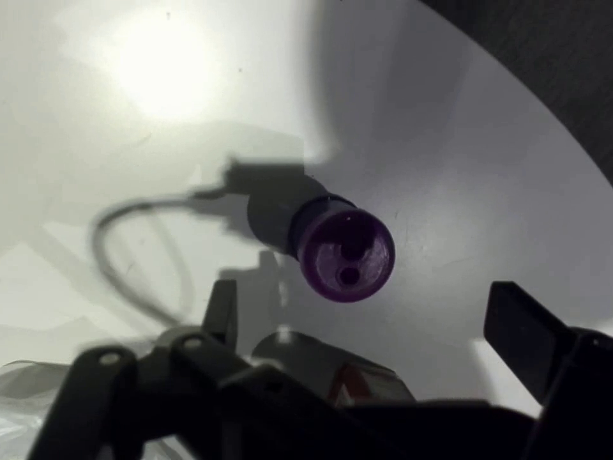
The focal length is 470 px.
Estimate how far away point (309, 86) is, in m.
0.26
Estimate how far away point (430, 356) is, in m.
0.30
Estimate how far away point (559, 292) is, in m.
0.30
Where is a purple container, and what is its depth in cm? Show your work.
Location: (342, 246)
Endpoints: (315, 290), (363, 210)
Size in the image = sqrt((363 - 315)^2 + (290 - 210)^2) = 93 px
Physical size ≈ 4.5 cm
Distance from the camera = focal length * physical size / size in the image = 470 * 4.5 / 93 = 22.7 cm
